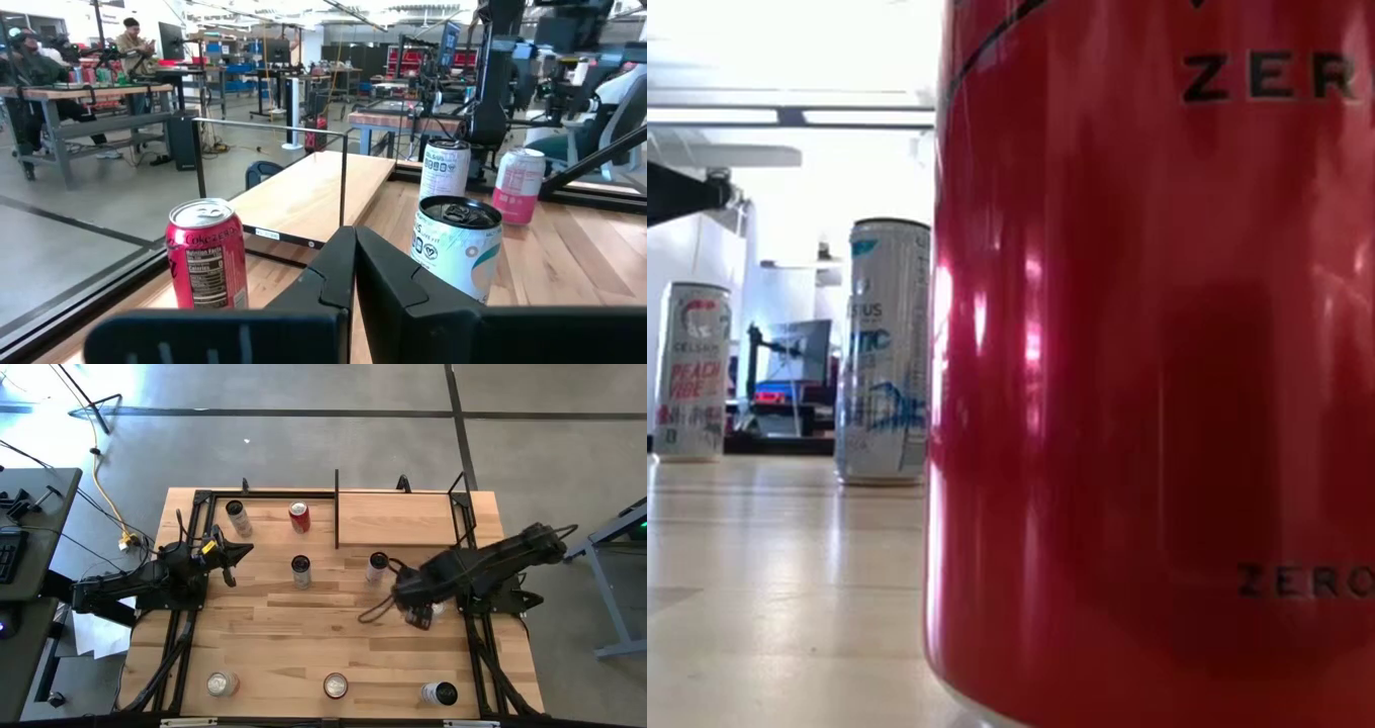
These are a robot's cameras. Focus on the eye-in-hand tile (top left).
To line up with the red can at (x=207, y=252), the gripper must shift left.
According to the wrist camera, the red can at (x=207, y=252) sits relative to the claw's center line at 9 cm down.
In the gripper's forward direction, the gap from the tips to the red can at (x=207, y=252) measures 13 cm.
